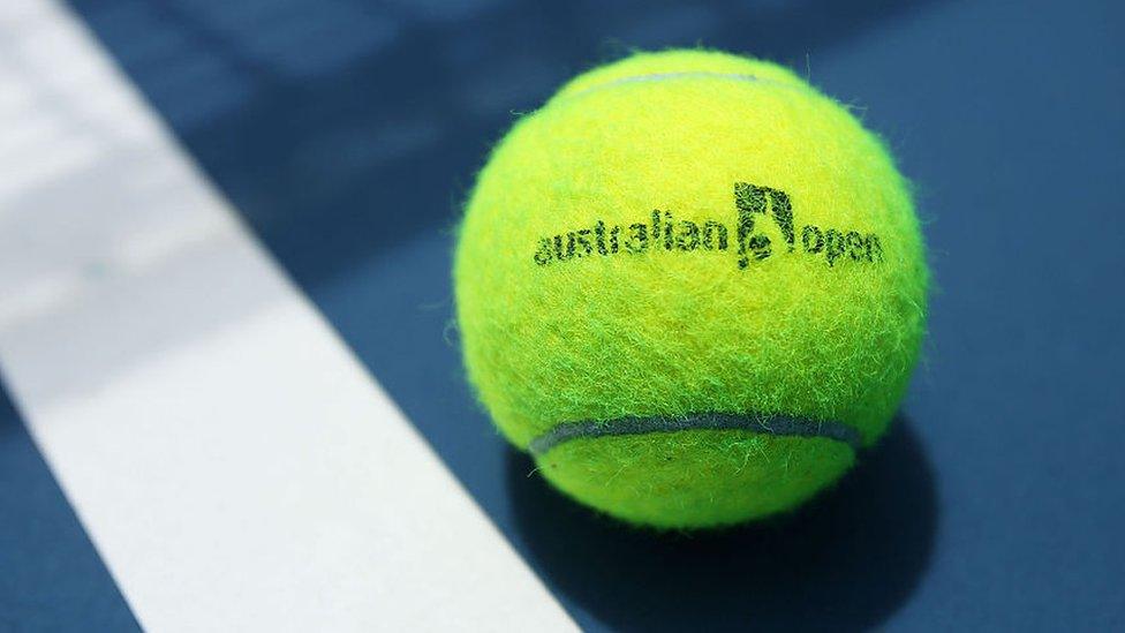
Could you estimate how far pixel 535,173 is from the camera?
I'd say 23.4 cm.
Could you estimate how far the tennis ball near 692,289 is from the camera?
I'd say 21.8 cm.
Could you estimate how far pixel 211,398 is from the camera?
I'd say 28.3 cm.
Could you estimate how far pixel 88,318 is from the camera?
I'd say 30.0 cm.
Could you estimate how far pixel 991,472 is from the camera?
I'd say 26.5 cm.
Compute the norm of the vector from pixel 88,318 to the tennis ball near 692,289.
Straight line: 13.4 cm.
